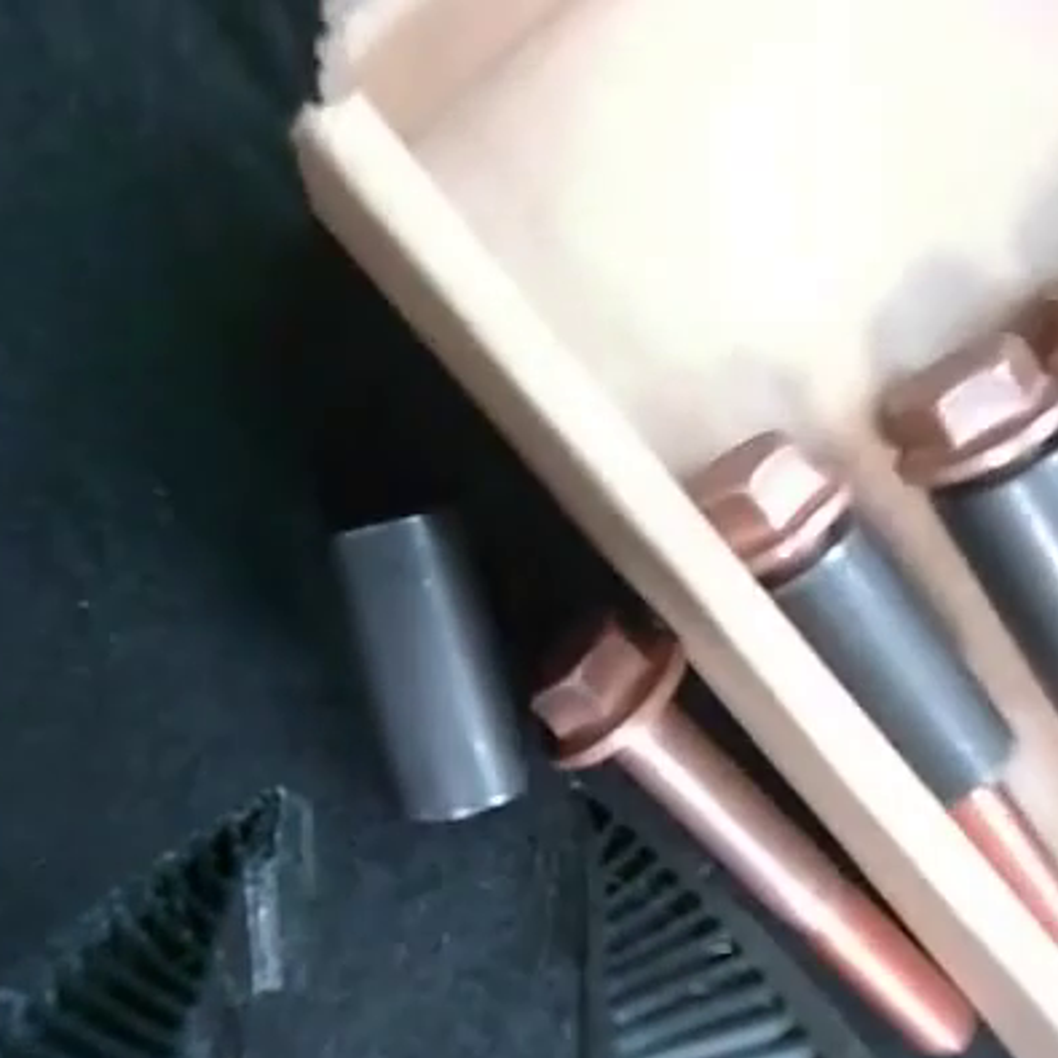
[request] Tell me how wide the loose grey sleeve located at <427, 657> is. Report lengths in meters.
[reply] 0.015 meters
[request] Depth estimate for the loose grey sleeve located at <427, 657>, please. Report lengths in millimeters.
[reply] 138 millimeters
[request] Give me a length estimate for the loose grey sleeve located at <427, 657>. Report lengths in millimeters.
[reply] 35 millimeters
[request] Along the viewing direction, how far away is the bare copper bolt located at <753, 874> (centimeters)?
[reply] 15.3 centimeters
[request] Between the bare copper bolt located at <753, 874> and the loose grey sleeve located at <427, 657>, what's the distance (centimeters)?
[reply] 5.2 centimeters
